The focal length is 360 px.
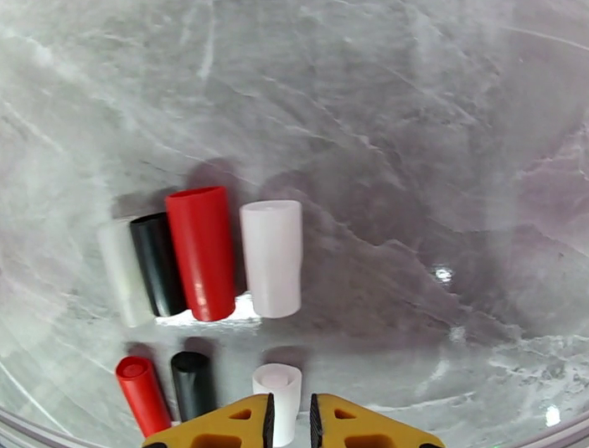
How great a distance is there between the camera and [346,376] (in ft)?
0.382

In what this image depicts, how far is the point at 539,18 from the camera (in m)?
0.077

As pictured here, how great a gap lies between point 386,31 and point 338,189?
50 mm

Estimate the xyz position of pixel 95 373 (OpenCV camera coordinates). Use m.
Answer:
(-0.095, 0.071, 0.137)

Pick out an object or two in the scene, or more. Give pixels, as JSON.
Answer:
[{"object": "white cap", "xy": [276, 386]}]

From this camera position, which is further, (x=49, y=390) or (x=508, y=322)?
(x=49, y=390)

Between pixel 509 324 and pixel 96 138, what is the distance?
0.160 metres

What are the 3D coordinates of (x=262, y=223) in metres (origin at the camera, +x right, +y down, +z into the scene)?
(-0.008, 0.000, 0.094)

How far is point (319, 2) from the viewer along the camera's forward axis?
89mm

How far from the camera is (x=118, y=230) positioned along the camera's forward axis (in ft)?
0.343

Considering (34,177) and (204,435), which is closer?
(204,435)

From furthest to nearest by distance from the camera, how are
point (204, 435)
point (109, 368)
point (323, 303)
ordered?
point (109, 368)
point (323, 303)
point (204, 435)

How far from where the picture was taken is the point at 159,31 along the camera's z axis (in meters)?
0.096

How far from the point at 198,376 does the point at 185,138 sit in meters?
0.081

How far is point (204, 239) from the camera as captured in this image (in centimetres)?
9.7

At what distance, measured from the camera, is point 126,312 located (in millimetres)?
108

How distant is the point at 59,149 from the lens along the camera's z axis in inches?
4.39

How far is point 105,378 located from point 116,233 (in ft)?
0.274
